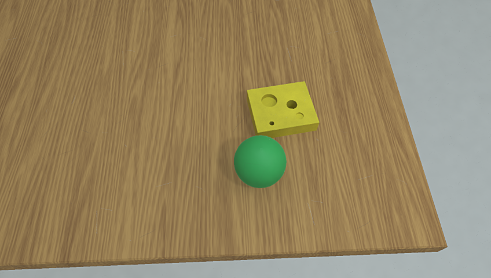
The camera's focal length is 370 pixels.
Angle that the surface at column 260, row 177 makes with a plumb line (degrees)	28
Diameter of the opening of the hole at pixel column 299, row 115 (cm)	1
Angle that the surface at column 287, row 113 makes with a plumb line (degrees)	90
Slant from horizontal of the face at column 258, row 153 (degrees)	11
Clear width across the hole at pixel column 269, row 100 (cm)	2
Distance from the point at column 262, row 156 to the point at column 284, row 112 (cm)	11
